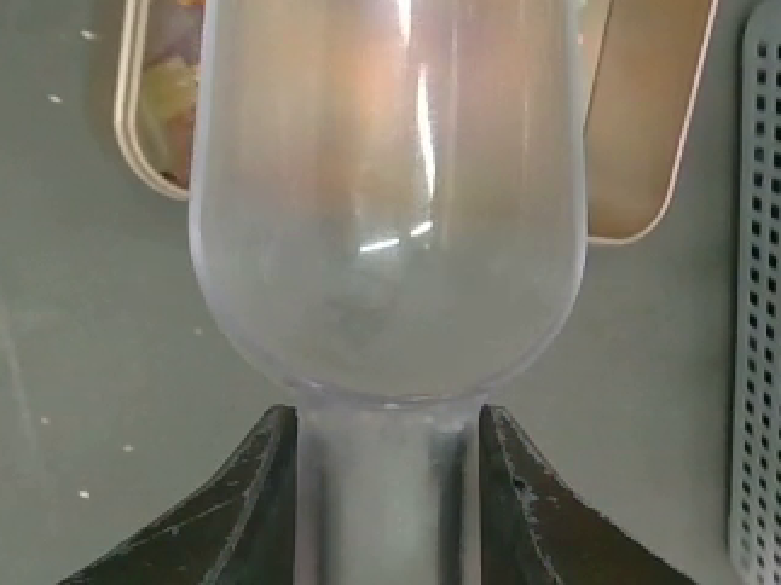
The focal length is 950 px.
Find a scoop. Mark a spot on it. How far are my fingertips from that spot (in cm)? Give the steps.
Where the fingertips would meet: at (394, 432), depth ≈ 14.9 cm
Scoop: at (388, 160), depth ≈ 14.3 cm
Forward = object depth − fingertip depth = 14.3 − 14.9 = -0.6 cm
Right of the fingertips ≈ -0.1 cm
Down from the fingertips ≈ -4.2 cm
Distance = √(forward² + right² + down²) = √((-0.6)² + (-0.1)² + (-4.2)²) = 4.2 cm
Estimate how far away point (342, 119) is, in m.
0.142
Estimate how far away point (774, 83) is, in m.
0.366
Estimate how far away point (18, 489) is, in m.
0.306
